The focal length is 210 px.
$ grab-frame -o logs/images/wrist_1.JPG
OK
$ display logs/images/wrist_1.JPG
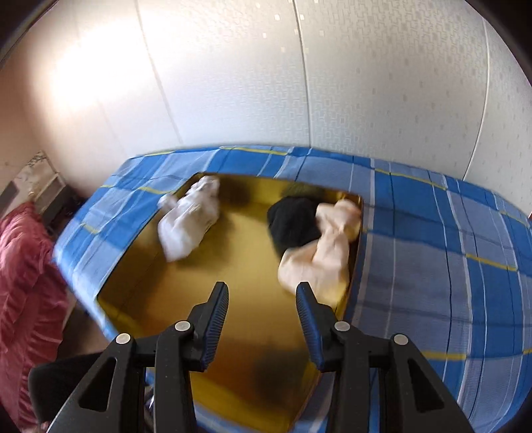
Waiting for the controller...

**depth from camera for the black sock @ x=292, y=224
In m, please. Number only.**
0.267

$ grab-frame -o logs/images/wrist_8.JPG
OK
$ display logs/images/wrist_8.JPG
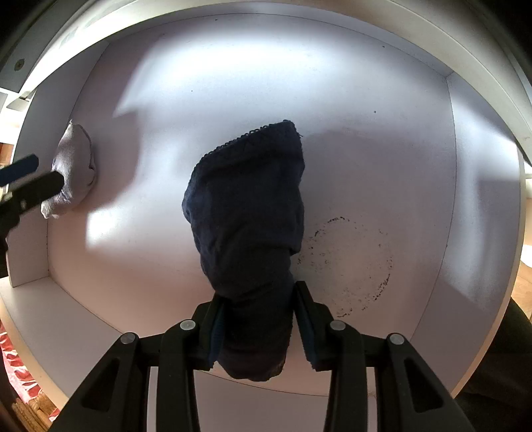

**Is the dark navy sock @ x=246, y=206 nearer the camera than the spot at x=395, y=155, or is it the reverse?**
dark navy sock @ x=246, y=206

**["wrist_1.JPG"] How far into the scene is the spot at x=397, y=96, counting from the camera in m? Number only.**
0.285

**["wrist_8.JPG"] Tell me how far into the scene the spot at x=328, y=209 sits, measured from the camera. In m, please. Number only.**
0.126

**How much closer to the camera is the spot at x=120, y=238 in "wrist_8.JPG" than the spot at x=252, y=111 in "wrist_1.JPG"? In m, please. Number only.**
0.312

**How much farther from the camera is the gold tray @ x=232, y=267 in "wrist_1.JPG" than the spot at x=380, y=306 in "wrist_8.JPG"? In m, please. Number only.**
0.153

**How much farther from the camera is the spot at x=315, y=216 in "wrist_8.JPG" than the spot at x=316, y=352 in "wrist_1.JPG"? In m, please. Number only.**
0.058

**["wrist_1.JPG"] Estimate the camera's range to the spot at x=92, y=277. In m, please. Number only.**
0.331

